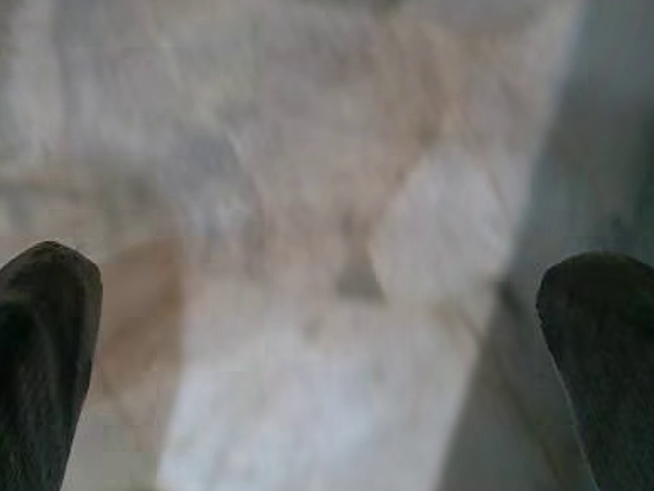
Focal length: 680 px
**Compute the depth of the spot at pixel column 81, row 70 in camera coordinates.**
Approximately 68.3 centimetres

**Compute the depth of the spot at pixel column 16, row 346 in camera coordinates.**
Approximately 6.8 centimetres

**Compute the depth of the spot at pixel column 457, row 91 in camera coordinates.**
Approximately 78.9 centimetres

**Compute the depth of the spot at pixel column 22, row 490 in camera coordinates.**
Approximately 7.2 centimetres

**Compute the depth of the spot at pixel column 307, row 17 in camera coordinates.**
Approximately 74.9 centimetres

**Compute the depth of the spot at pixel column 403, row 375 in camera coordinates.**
Approximately 71.9 centimetres

